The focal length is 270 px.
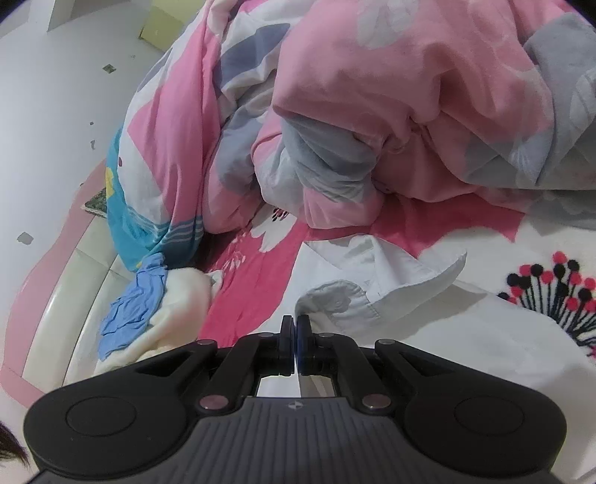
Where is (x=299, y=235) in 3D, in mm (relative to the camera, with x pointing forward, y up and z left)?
(402, 30, -5)

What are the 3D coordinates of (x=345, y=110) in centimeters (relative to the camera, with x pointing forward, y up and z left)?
(14.8, 8.6, -2.9)

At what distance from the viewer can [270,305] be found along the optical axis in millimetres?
365

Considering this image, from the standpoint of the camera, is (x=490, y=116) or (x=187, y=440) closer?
(x=187, y=440)

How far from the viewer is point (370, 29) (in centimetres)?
9.7

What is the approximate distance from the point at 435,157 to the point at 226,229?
0.468 metres

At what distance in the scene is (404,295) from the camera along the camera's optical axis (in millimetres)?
146

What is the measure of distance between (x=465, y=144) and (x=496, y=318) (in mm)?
117

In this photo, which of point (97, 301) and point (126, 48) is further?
point (126, 48)

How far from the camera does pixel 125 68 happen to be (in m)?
1.229

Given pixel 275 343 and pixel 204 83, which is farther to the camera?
pixel 204 83

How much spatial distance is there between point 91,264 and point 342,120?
1.153 metres

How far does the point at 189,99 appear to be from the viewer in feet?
1.301

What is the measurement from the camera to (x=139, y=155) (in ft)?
1.445

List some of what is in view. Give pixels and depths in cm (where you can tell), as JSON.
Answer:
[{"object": "blue cloth", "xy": [130, 313], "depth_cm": 48.3}, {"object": "shirt", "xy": [391, 268]}, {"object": "cuff", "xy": [335, 298], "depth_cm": 14.6}, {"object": "cream towel", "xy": [179, 309], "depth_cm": 45.2}]

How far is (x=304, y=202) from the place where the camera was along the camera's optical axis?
0.896 ft

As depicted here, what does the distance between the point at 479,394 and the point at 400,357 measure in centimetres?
2.7

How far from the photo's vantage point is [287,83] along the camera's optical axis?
13.4 centimetres
